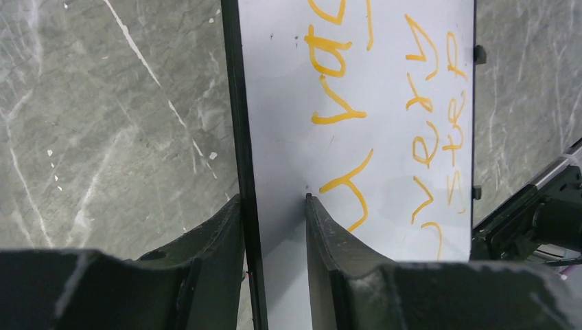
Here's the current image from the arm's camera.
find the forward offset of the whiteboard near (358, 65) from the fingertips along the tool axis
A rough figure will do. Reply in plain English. The whiteboard near (358, 65) is 74mm ahead.
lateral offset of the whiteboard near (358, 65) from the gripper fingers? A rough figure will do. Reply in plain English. I'd say 45mm to the right.
